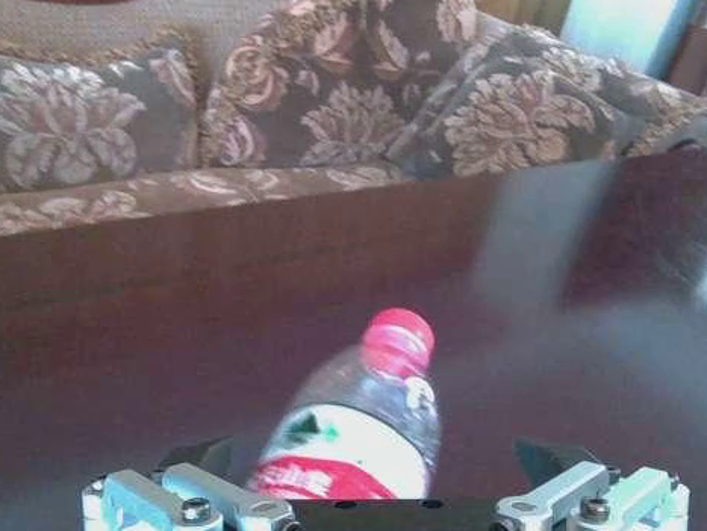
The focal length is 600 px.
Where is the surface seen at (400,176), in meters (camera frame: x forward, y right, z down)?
(1.435, 0.111, -0.209)

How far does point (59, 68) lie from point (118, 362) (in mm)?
1101

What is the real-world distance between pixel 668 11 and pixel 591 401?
2.09 m

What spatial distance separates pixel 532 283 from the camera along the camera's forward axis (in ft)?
1.37

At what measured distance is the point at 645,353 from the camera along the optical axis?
0.38m

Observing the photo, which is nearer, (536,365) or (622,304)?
(536,365)

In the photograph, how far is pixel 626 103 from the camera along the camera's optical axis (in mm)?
1291

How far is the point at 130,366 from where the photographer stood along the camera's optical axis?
0.29 meters

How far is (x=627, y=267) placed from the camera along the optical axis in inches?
18.12

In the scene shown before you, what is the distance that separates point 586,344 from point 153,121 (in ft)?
3.71

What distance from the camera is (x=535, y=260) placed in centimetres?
44.2

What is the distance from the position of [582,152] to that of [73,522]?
1185 mm

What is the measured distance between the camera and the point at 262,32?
1.37m

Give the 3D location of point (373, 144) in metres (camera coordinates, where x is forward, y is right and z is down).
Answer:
(1.520, 0.049, -0.301)

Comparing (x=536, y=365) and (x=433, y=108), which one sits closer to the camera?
(x=536, y=365)

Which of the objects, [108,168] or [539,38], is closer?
[108,168]

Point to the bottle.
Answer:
(358,416)

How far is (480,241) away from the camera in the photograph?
45.1 cm
